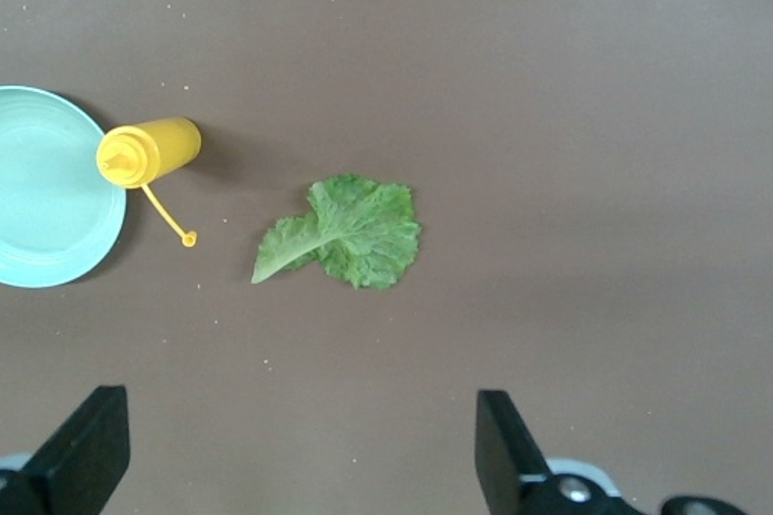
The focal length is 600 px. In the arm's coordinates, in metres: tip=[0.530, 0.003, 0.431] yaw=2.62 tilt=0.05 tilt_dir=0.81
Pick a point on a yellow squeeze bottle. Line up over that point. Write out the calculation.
Yellow squeeze bottle: at (137, 154)
Going straight down, the gripper lands at: (337, 178)
Gap right in the image ≈ -0.143 m
Gap up in the image ≈ 0.041 m
Image right, in the arm's axes = (cos(yaw), sin(yaw)) = (cos(2.62), sin(2.62)) = (-0.867, 0.498)
Image up, in the arm's axes = (-sin(yaw), cos(yaw)) = (-0.498, -0.867)
Move = gap right * image right + gap up * image up = -0.143 * (-0.867, 0.498) + 0.041 * (-0.498, -0.867) = (0.104, -0.107) m
New position = tip + move = (0.530, 0.003) + (0.104, -0.107) = (0.634, -0.104) m
Distance to move = sqrt(0.104^2 + (-0.107)^2) = 0.149 m
Lined up before the move (within 0.02 m)? 0.149 >= 0.02, so no
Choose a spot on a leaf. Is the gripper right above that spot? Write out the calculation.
Leaf: at (362, 230)
Going straight down, the gripper lands at: (337, 178)
Gap right in the image ≈ 0.025 m
Gap up in the image ≈ -0.050 m
Image right, in the arm's axes = (cos(yaw), sin(yaw)) = (cos(2.62), sin(2.62)) = (-0.867, 0.498)
Image up, in the arm's axes = (-sin(yaw), cos(yaw)) = (-0.498, -0.867)
Move = gap right * image right + gap up * image up = 0.025 * (-0.867, 0.498) + (-0.050) * (-0.498, -0.867) = (0.003, 0.056) m
New position = tip + move = (0.530, 0.003) + (0.003, 0.056) = (0.533, 0.059) m
Distance to move = sqrt(0.003^2 + 0.056^2) = 0.056 m
Lined up (within 0.02 m)? 0.056 >= 0.02, so no
